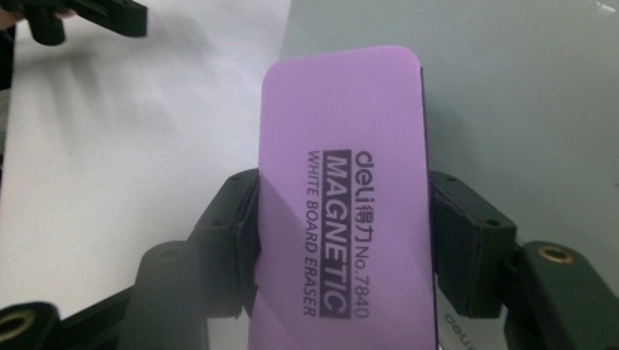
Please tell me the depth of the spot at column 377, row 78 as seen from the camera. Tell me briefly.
Looks like 82 mm.
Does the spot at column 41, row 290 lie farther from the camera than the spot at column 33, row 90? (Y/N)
N
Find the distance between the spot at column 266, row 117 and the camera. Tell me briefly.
It's roughly 87 mm from the lens.
